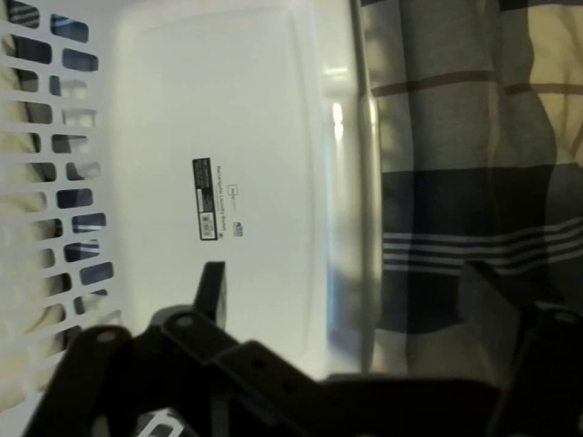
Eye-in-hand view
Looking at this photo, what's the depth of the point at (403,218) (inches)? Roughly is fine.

It's 18 in away.

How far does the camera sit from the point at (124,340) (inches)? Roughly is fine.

That's 4 in.

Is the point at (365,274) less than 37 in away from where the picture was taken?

yes

